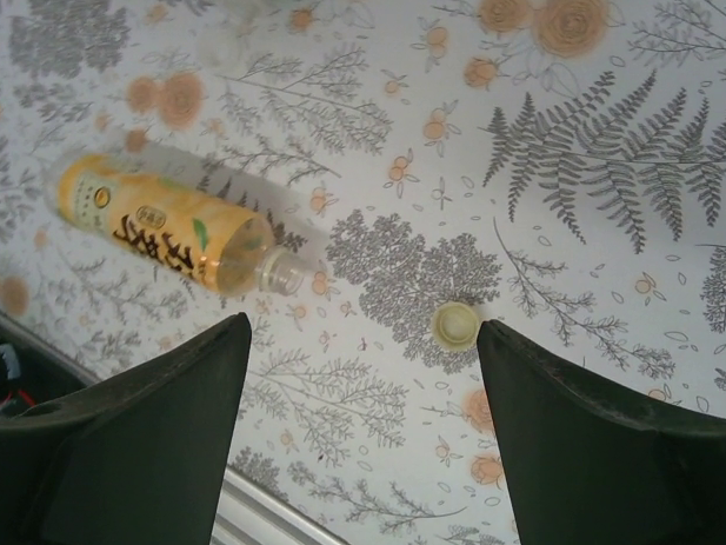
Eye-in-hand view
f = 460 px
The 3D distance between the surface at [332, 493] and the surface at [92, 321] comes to 10.4 inches.
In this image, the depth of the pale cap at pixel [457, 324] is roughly 11.7 inches.
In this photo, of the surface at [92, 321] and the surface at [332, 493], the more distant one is the surface at [92, 321].
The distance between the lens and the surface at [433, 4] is 11.7 inches.
